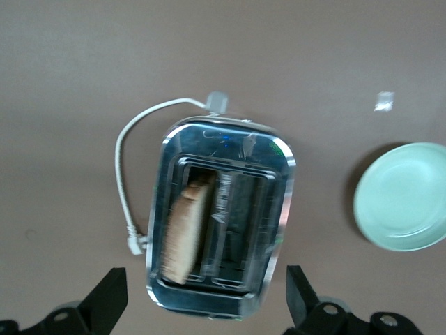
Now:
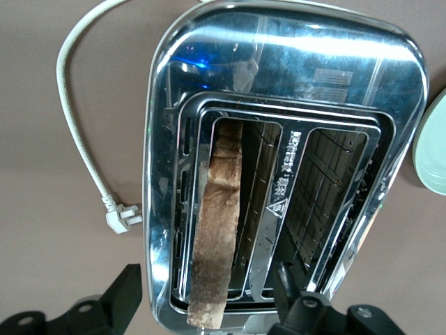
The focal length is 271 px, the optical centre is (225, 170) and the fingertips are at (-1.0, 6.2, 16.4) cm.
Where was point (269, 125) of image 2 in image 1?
[217, 172]
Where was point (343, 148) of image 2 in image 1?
[258, 187]
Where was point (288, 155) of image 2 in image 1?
[225, 187]
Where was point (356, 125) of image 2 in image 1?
[258, 174]
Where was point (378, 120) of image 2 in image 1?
[268, 172]
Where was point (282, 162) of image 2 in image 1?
[222, 191]
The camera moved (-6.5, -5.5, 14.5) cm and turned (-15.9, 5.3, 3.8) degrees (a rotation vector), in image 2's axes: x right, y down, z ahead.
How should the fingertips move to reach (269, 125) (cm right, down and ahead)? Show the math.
In image 1: (217, 172)
Lens distortion: small
Corrected for the turn = (217, 172) rotated by (15.9, -5.3, -3.8) degrees = (188, 96)
Parallax in x = 188 − 269 = -81 px
Pixels from centre = 188 − 225 = -37 px
Depth = (focal length × move right − pixels from centre × move ahead) ÷ parallax = (271 × (-6.5) − (-37) × 14.5) ÷ (-81) = (-1761.5 − (-536.5)) ÷ (-81) = -1225 ÷ (-81) = 15.1 cm
Right of the camera = (x − centre x) × depth ÷ focal length = (269 − 225) × 15.1 ÷ 271 = 2.5 cm
Down from the camera = (y − centre y) × depth ÷ focal length = (125 − 170) × 15.1 ÷ 271 = -2.5 cm
From the fingertips = (right, down, depth) − fingertips = (2.5, -2.5, 15.1) − (-1.0, 6.2, 16.4) = (3.5, -8.7, -1.3) cm
Would closing now pinch that exact spot? no
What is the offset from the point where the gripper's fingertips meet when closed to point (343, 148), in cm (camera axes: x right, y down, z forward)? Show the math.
In image 1: (258, 187)
Lens distortion: small
Corrected for the turn = (258, 187) rotated by (15.9, -5.3, -3.8) degrees = (232, 110)
Parallax in x = 232 − 343 = -111 px
Pixels from centre = 232 − 225 = 7 px
Depth = (focal length × move right − pixels from centre × move ahead) ÷ parallax = (271 × (-6.5) − 7 × 14.5) ÷ (-111) = (-1761.5 − 101.5) ÷ (-111) = -1863 ÷ (-111) = 16.8 cm
Right of the camera = (x − centre x) × depth ÷ focal length = (343 − 225) × 16.8 ÷ 271 = 7.3 cm
Down from the camera = (y − centre y) × depth ÷ focal length = (148 − 170) × 16.8 ÷ 271 = -1.4 cm
From the fingertips = (right, down, depth) − fingertips = (7.3, -1.4, 16.8) − (-1.0, 6.2, 16.4) = (8.3, -7.6, 0.4) cm
Would closing now pinch that exact spot? no
